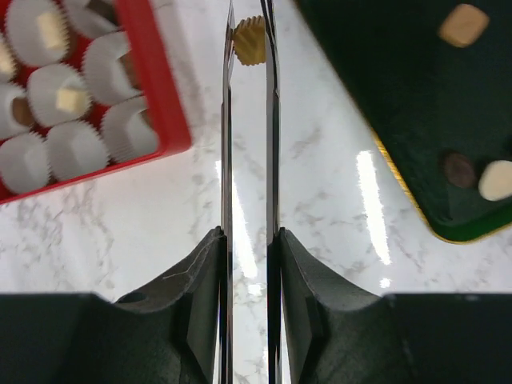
[request] What's the along-axis gap between the gripper tips and the brown chocolate at 458,167, in mm? Tell me briefly.
[reply] Approx. 106 mm.
[request] The paper cup at 77,150 — how far ahead of the fingertips along the approach axis, in mm? Tell me briefly.
[reply] Close to 193 mm.
[request] How far must the arm move sideways so the gripper is aligned with the paper cup at 77,150, in mm? Tell me briefly.
[reply] Roughly 203 mm left for the paper cup at 77,150.
[request] Depth estimate for the dark tray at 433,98, please. Use mm. Tell me briefly.
[reply] Depth: 271 mm.
[request] How far must the arm move sideways so the gripper is aligned with the brown chocolate at 458,167, in mm? Tell me briefly.
[reply] From here, 176 mm right.
[request] Please estimate the fingertips' distance from the red box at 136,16. Use mm. Tell me briefly.
[reply] Distance is 244 mm.
[request] Lateral offset direction of the dark tray relative to the TCP: left or right? Tell me briefly.
[reply] Should be right.
